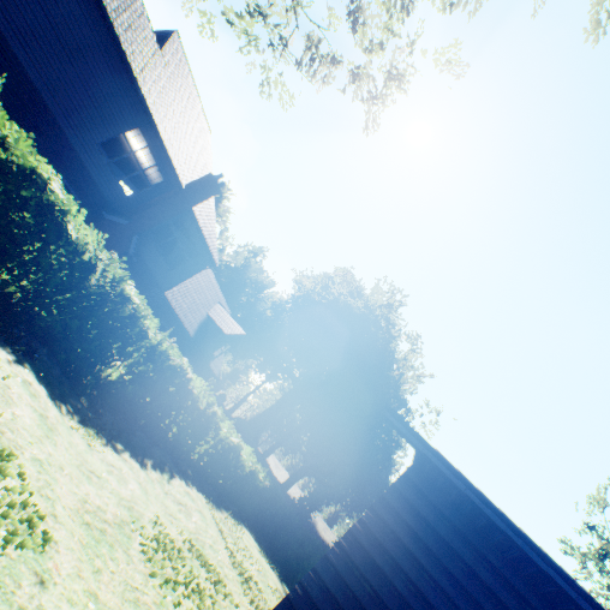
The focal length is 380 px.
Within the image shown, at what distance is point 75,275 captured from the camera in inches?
405

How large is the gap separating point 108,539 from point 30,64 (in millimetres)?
15883

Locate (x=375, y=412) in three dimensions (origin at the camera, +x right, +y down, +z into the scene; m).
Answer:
(9.53, 14.25, 50.94)

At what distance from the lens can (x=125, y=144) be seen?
24.8 metres

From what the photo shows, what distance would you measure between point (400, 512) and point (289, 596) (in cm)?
190

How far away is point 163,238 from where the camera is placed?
29674mm

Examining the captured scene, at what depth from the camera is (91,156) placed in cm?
1709

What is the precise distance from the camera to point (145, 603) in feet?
21.4

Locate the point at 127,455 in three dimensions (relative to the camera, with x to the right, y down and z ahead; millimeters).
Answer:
(-4673, 4008, 10791)

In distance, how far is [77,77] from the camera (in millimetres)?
15220

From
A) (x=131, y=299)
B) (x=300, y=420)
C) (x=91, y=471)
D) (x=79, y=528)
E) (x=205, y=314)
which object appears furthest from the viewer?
(x=300, y=420)

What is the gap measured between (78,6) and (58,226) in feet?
35.1

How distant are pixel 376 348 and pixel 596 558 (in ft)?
97.9

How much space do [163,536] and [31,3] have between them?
16940mm

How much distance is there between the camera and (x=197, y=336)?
27.7 m

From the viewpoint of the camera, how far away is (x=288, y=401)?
59.0 m

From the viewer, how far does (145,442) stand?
13.0m

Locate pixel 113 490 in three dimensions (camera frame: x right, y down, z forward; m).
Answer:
(-3.89, 3.80, 8.34)

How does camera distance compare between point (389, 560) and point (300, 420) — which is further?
point (300, 420)

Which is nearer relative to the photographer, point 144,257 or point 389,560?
point 389,560

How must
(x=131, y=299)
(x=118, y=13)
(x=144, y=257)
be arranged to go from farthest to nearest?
(x=144, y=257)
(x=118, y=13)
(x=131, y=299)

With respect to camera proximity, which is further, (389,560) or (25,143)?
(25,143)

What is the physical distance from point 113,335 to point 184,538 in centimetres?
579
